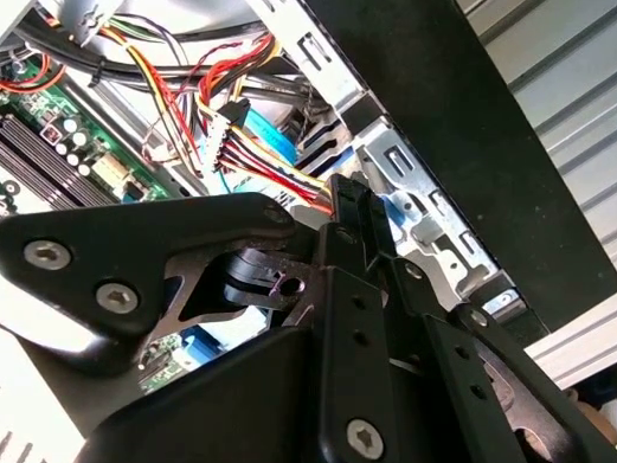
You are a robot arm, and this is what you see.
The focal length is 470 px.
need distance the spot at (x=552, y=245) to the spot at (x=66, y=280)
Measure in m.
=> Roughly 0.17 metres in a straight line.
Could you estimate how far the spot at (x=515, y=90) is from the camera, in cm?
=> Close to 32 centimetres.
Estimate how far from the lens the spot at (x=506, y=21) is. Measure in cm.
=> Maybe 30 centimetres.
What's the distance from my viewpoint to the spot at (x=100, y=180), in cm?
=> Maybe 32 centimetres.
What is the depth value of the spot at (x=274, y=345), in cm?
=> It's roughly 8 centimetres from the lens.
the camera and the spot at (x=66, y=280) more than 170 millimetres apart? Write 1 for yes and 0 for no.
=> 0
